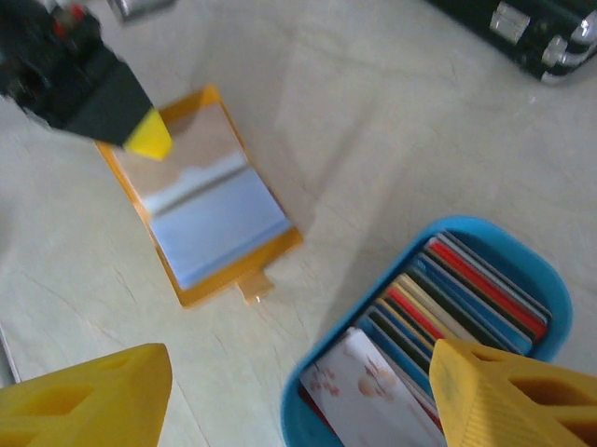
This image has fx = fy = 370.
| approach-axis distance from the jaw tips to the blue tray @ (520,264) (centimetres) | 13.9 |
| the blue tray sideways distance from gripper (centimetres; count right as positive) | 14.9 |
